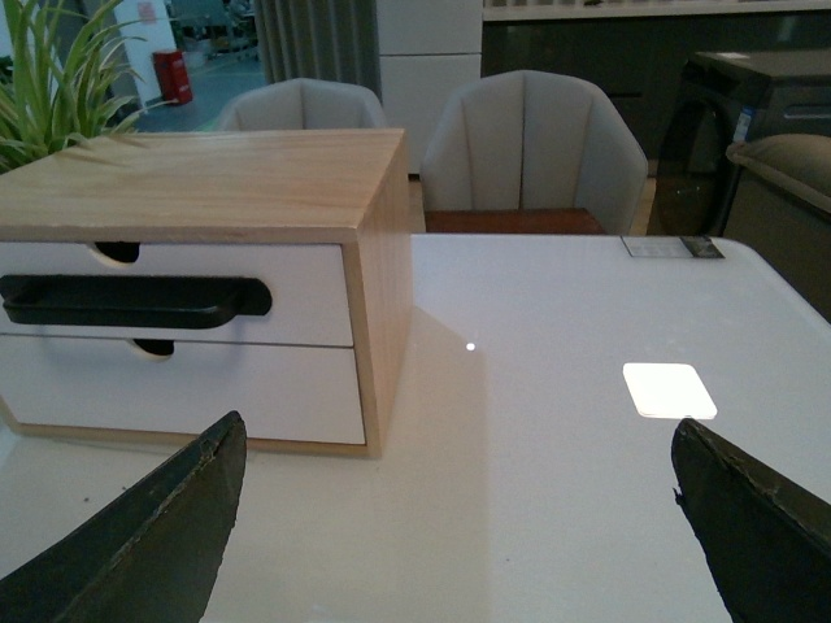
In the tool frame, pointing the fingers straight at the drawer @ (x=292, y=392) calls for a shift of 4 inches left and 7 inches down.
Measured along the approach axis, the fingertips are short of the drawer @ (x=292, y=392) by 10 inches.
